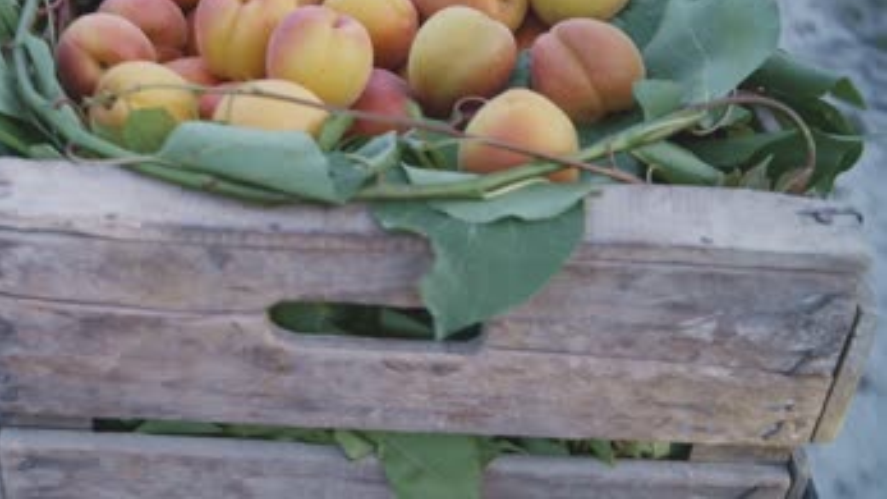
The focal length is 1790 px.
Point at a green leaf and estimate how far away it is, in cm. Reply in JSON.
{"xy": [484, 259], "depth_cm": 65.0}
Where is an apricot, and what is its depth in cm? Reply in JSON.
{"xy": [520, 131], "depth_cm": 69.4}
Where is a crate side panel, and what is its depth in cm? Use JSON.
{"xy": [361, 380], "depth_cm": 70.3}
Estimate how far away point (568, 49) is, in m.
0.747
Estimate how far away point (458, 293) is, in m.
0.649
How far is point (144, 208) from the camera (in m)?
0.665
